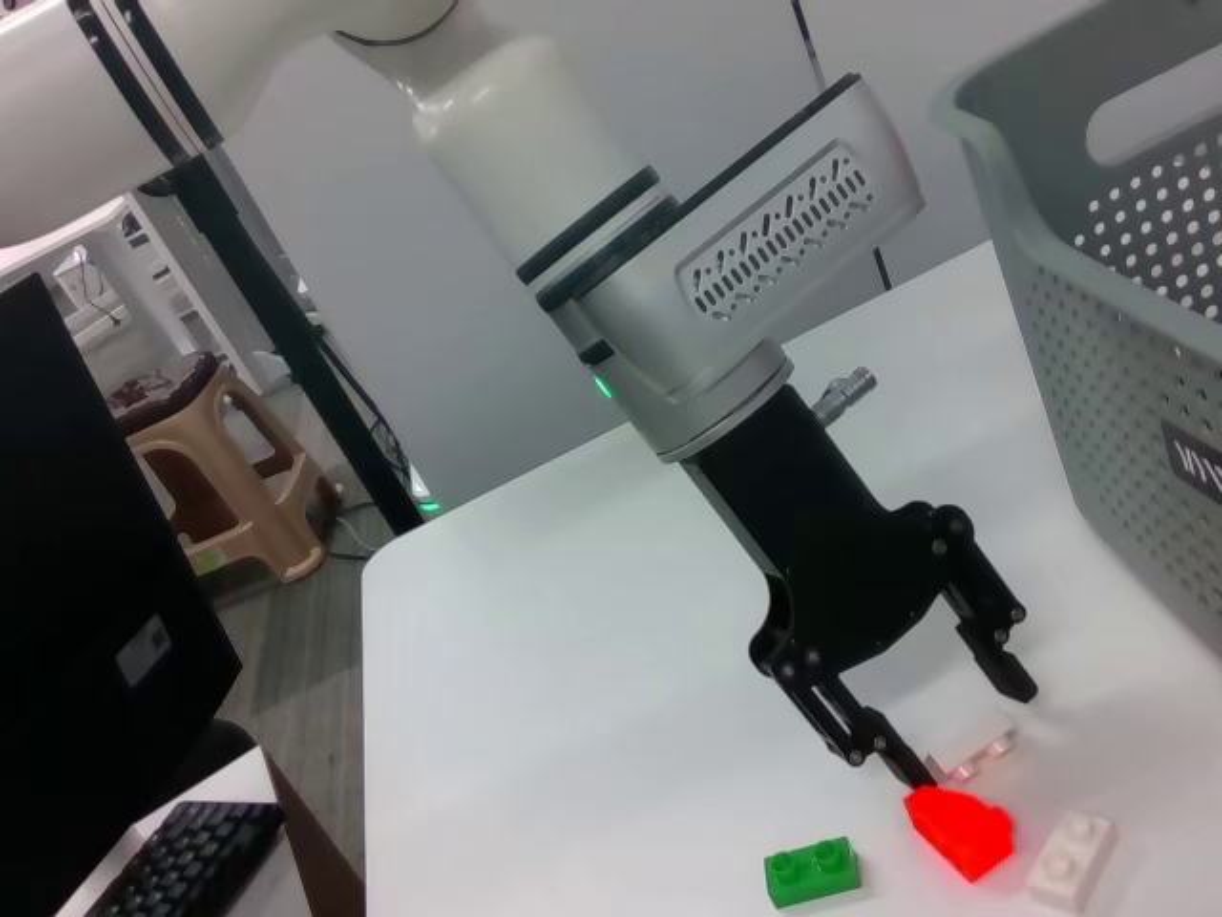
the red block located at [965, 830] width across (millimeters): 22
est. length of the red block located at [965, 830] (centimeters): 3.4
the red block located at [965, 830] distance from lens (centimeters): 38.9
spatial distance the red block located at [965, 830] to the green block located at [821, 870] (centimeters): 5.1
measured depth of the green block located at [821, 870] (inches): 15.8
